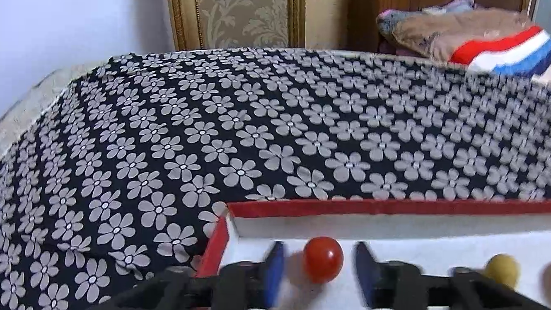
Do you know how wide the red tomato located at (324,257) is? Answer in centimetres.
2.3
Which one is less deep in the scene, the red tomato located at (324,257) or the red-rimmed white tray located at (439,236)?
red tomato
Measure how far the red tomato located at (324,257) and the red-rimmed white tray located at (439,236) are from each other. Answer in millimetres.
89
